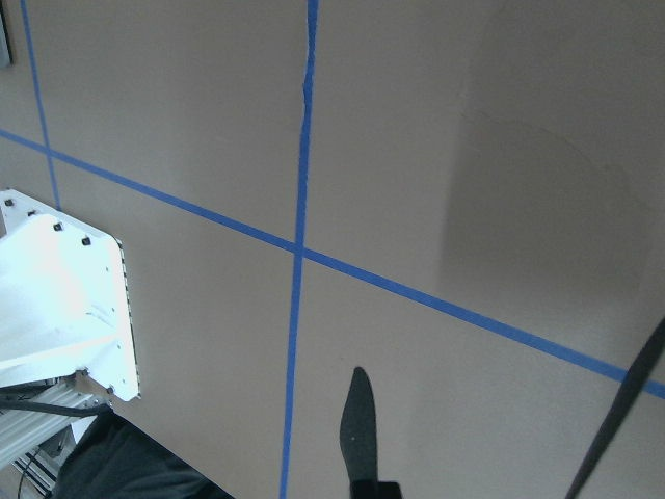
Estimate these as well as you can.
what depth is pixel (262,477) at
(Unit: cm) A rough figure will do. About 59 centimeters from the camera.
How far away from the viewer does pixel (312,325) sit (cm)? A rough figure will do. Approximately 46 centimeters.
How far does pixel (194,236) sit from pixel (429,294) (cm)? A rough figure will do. About 26 centimeters apart.
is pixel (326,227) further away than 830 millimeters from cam nope
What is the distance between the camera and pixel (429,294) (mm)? 377 millimeters, roughly.
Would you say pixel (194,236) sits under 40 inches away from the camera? yep
